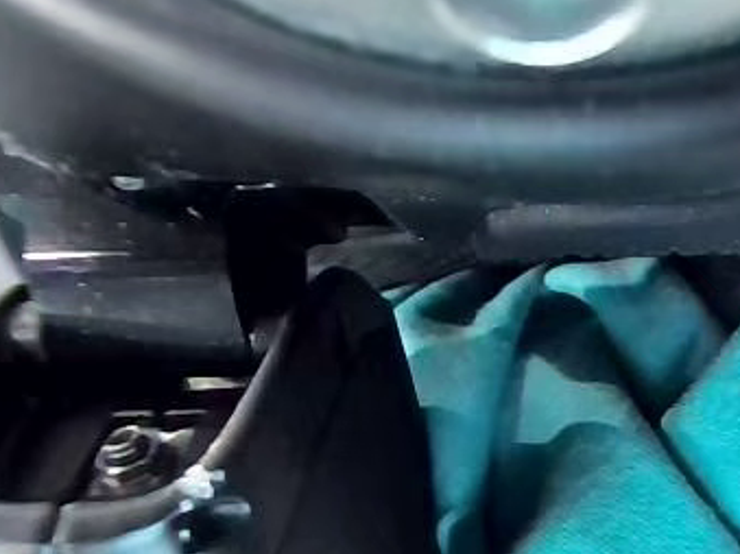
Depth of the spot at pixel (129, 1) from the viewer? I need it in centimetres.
I'd estimate 5.1 cm.
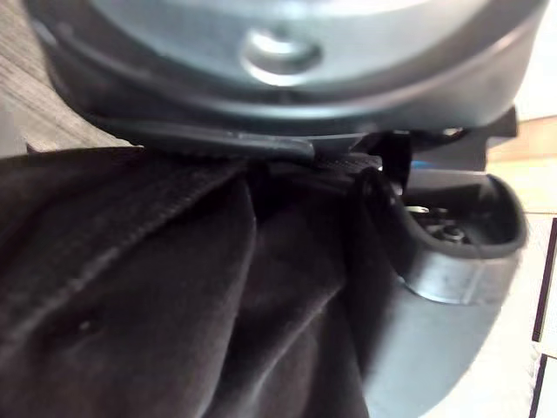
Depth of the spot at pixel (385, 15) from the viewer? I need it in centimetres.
I'd estimate 3.9 cm.
